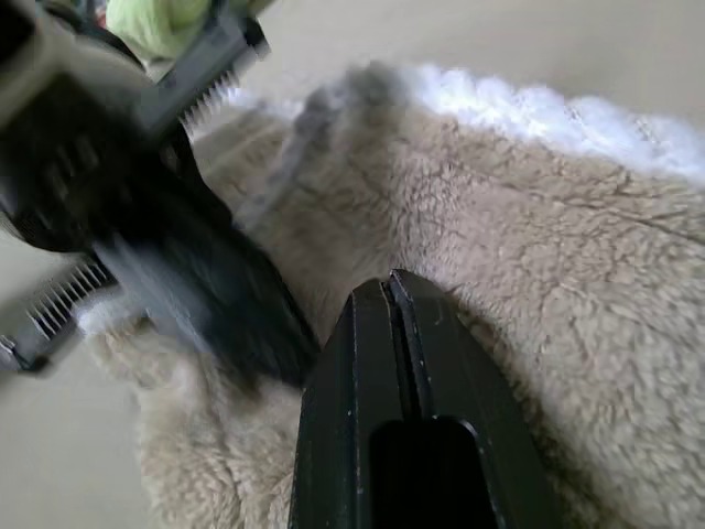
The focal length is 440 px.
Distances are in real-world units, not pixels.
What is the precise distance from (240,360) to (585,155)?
8.5cm

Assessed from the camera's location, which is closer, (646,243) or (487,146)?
(646,243)

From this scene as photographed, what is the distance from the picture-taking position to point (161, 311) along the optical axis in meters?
0.107

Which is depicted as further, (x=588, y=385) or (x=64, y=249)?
(x=64, y=249)

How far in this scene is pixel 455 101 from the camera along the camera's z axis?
110mm

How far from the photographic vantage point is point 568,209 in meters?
0.085

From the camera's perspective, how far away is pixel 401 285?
8.5 cm

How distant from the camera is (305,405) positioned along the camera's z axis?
64 millimetres

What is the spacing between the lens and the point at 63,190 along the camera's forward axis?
10.5 centimetres

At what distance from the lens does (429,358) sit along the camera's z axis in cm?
6.5

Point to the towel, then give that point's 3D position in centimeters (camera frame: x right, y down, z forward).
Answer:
(573, 331), at (3.9, 1.2, 7.4)

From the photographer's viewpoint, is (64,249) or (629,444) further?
(64,249)

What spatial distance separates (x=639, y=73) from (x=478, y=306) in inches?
3.02

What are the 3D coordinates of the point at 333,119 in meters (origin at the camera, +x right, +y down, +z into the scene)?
(-0.004, -0.043, 0.129)

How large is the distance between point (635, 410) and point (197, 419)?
8.4 cm

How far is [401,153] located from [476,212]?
0.027 metres

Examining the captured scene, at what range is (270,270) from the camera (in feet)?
0.345

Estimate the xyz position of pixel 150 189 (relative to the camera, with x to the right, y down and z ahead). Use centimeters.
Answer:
(-5.1, -2.0, 11.4)
